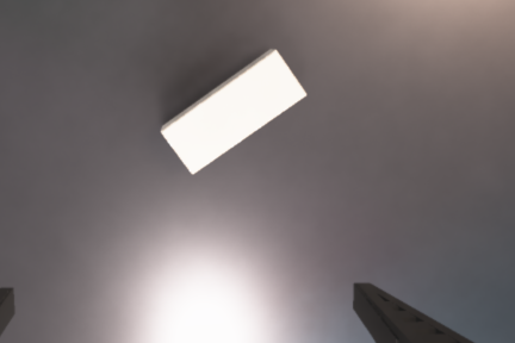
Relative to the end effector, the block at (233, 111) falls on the right.
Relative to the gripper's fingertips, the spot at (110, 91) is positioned 58 mm left, 45 mm up and 243 mm forward.
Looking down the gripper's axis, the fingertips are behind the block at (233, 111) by 218 mm.
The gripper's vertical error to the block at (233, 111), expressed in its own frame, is 31 mm up.
